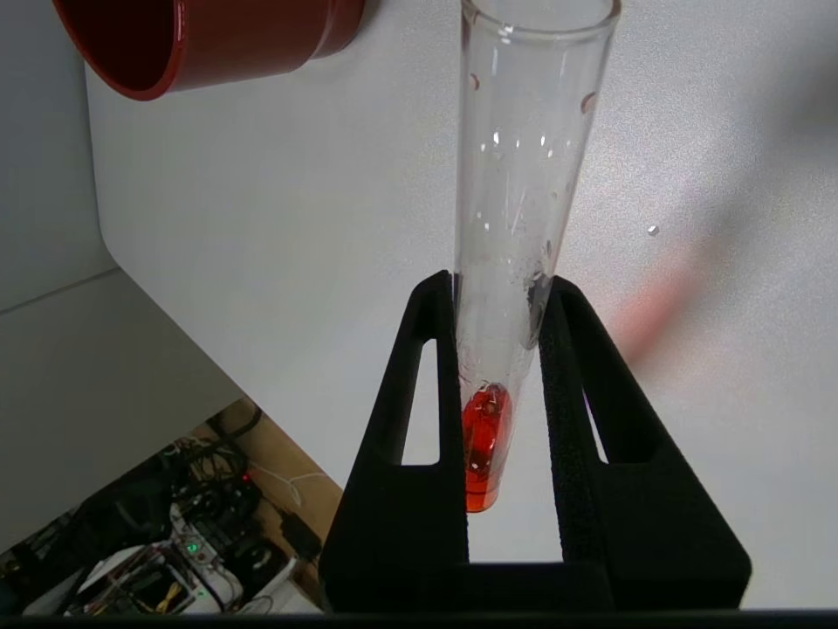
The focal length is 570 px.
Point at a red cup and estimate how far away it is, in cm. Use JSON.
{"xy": [202, 40], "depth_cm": 18.0}
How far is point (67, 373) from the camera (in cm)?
56.6
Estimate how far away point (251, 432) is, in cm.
226.4
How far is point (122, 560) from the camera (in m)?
2.243
